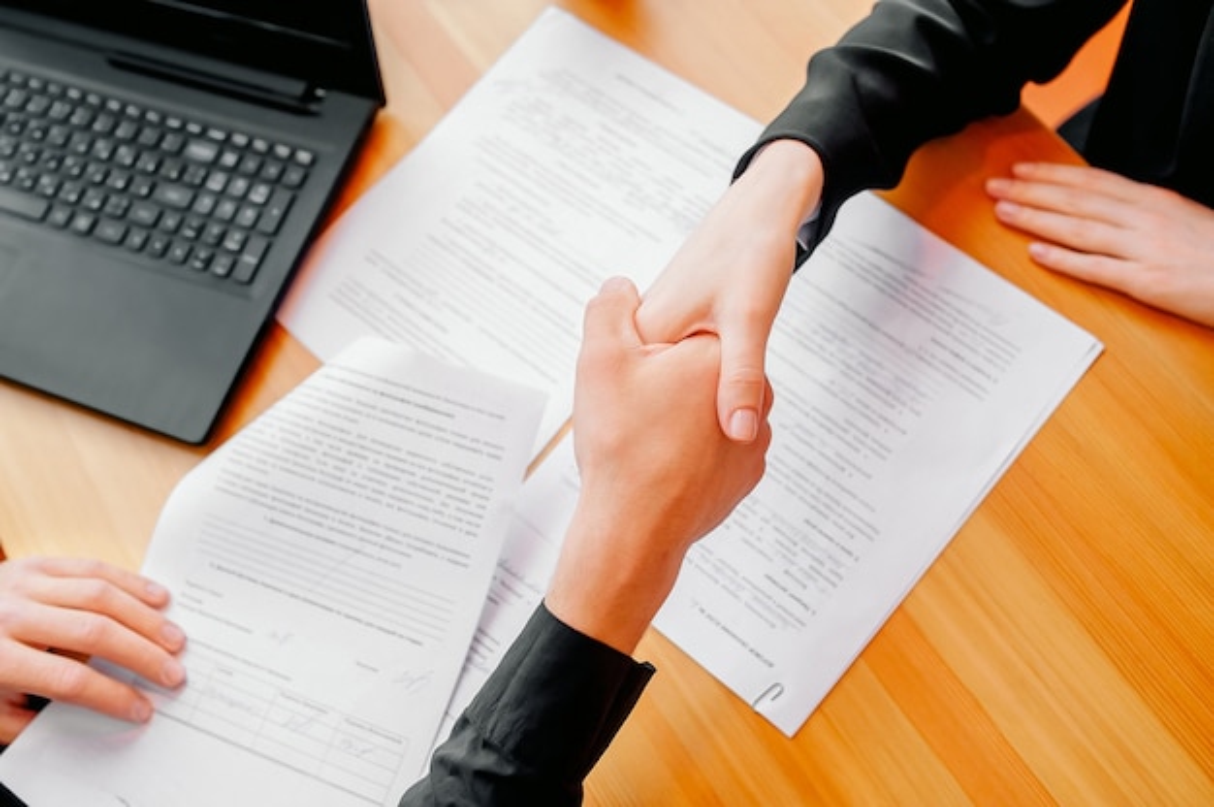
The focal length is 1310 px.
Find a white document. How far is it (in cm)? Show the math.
Position in the image: (865, 454)
Edge pixels: (734, 691), (970, 260)
Size in the image = sqrt((970 - 734)^2 + (691 - 260)^2) = 491 px
Physical size: about 27.5 cm
Distance from the camera = focal length * physical size / size in the image = 1310 * 27.5 / 491 = 73.4 cm
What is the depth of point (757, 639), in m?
0.695
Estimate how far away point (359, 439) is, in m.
0.735
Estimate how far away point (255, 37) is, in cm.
79.6
